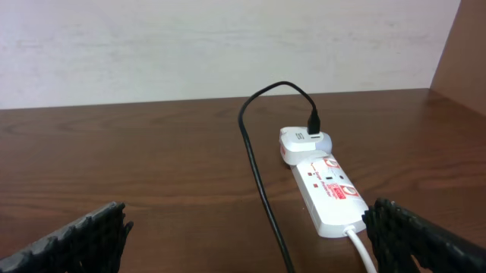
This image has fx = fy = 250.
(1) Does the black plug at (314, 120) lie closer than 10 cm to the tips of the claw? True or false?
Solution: false
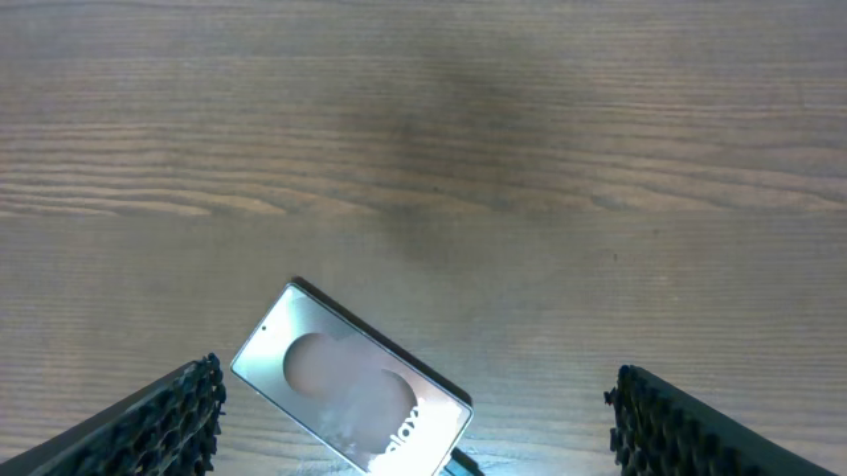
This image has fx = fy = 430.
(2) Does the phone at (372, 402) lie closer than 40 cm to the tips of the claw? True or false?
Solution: true
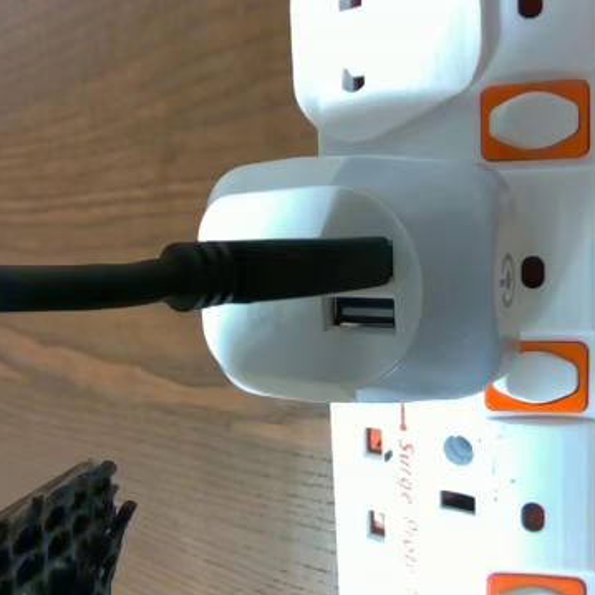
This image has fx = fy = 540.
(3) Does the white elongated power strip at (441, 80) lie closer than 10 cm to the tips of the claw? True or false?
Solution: true
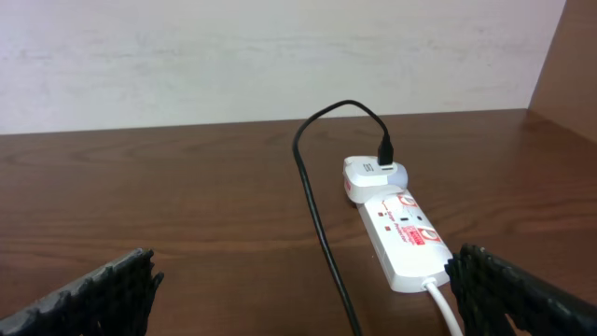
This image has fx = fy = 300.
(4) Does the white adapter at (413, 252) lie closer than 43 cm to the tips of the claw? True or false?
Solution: true
